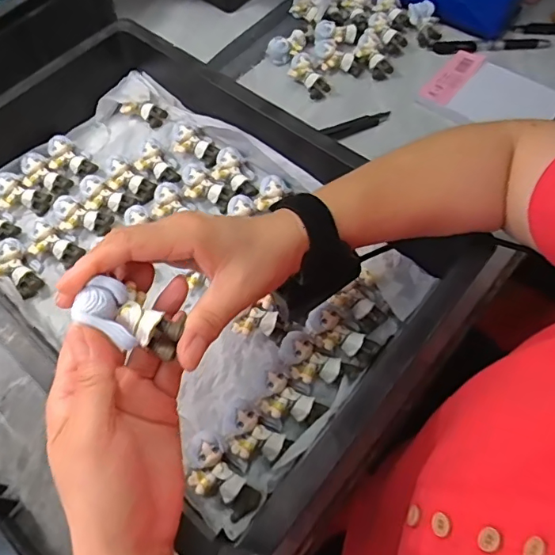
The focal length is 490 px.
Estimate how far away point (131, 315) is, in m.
0.252
